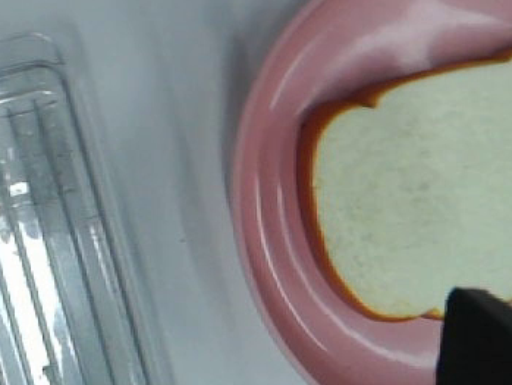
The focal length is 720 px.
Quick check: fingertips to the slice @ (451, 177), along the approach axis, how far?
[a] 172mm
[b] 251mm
a
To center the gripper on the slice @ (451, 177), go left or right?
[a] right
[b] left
a
